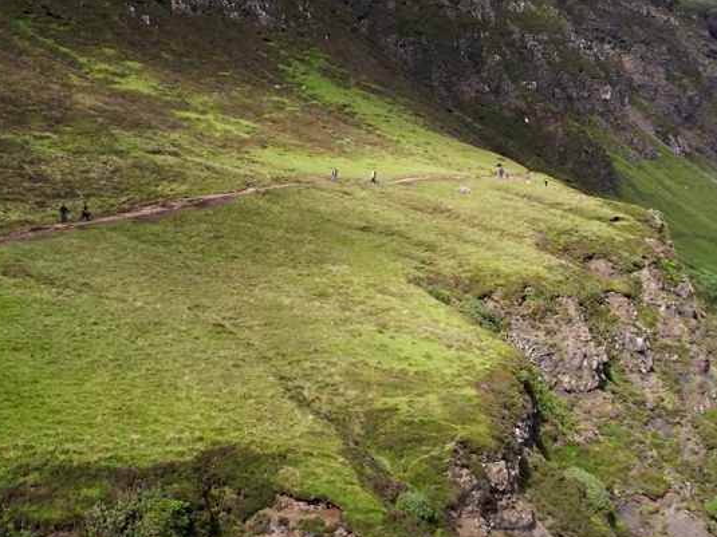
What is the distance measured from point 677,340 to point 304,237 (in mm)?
33009

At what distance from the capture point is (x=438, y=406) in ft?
139

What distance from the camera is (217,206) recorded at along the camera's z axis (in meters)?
68.3

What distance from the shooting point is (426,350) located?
4872 centimetres

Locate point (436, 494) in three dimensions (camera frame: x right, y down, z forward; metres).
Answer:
(3.39, 10.69, 36.85)

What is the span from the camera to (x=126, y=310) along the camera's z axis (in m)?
45.7

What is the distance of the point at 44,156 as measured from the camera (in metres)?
71.0

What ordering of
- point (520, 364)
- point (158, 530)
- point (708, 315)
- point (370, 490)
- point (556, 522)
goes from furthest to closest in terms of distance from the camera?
1. point (708, 315)
2. point (520, 364)
3. point (556, 522)
4. point (370, 490)
5. point (158, 530)

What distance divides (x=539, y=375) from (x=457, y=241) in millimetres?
19487

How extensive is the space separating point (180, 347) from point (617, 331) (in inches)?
1506

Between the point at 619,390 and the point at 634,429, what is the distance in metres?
4.10

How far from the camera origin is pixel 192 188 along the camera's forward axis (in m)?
72.4

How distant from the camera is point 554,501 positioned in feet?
145

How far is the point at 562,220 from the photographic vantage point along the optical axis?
264 ft

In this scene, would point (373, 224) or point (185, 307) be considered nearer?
point (185, 307)

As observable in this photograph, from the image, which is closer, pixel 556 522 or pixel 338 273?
pixel 556 522

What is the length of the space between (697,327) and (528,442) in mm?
33154

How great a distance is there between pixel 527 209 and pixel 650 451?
3471 centimetres

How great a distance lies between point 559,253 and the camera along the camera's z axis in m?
72.0

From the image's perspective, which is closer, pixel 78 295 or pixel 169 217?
pixel 78 295

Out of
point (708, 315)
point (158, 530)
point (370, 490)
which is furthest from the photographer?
point (708, 315)

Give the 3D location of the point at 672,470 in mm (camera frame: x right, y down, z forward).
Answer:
(20258, 13139, 53615)

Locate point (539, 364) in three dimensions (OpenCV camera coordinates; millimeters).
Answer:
(13057, 6968, 58101)
